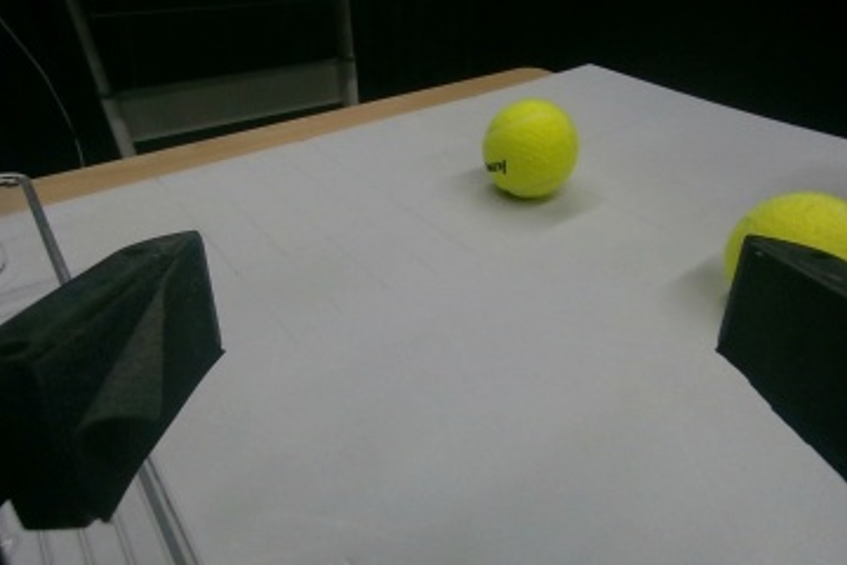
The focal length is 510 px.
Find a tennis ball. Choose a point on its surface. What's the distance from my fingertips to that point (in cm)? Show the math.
Where the fingertips would meet: pixel (467, 260), depth ≈ 10.8 cm
Tennis ball: pixel (530, 142), depth ≈ 32.8 cm
Ahead = object depth - fingertip depth = 32.8 - 10.8 = 22.0 cm
Right of the fingertips ≈ 5.0 cm
Down from the fingertips ≈ -8.6 cm
Distance = sqrt(ahead^2 + right^2 + down^2) = sqrt(22.0^2 + 5.0^2 + (-8.6)^2) = 24.1 cm
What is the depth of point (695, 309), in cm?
27.5
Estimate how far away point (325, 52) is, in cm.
163.4
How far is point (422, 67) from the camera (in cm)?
183.4
